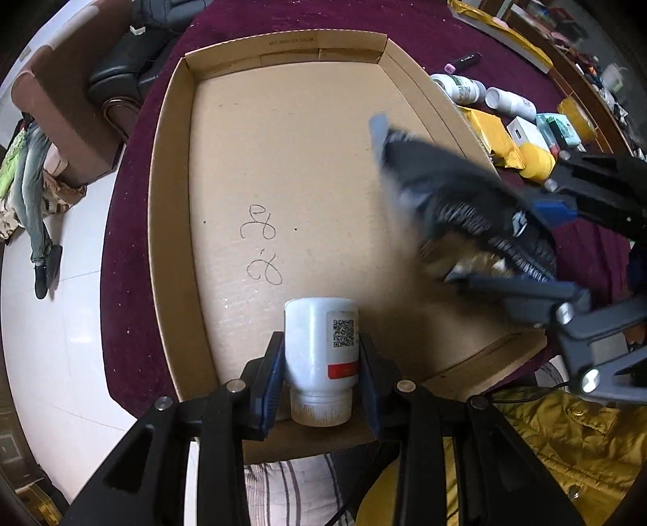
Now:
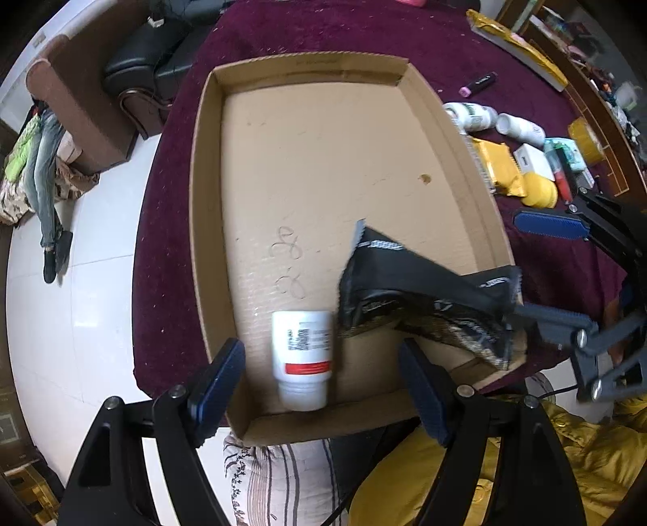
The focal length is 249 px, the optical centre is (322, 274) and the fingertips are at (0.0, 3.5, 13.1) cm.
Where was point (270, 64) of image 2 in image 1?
[242, 46]
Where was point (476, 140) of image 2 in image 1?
[467, 109]
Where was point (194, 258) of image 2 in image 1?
[150, 244]
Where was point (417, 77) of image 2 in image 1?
[398, 51]
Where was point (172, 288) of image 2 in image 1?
[137, 284]
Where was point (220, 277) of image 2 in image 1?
[185, 266]
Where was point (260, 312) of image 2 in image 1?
[231, 303]
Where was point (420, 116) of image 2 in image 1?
[404, 90]
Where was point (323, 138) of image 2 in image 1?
[299, 115]
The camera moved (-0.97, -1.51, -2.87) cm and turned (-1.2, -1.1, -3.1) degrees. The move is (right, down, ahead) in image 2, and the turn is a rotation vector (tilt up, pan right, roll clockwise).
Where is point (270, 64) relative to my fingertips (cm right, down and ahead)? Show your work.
Match in image 1: (242, 46)
Lens distortion: too large to triangulate
Estimated depth ≈ 18.8 cm
Right of the camera ≈ -5.4 cm
Down from the camera ≈ -21.9 cm
From the fingertips = (right, down, depth) - fingertips = (-5.4, -21.9, 18.8) - (0.0, 3.5, 13.1) = (-5.4, -25.4, 5.7) cm
Between the fingers? no
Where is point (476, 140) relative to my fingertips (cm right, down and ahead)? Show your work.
Match in image 1: (467, 109)
Lens distortion: too large to triangulate
Estimated depth ≈ 18.9 cm
Right of the camera ≈ 15.7 cm
Down from the camera ≈ -13.5 cm
From the fingertips = (right, down, depth) - fingertips = (15.7, -13.5, 18.9) - (0.0, 3.5, 13.1) = (15.7, -17.0, 5.8) cm
Between the fingers? no
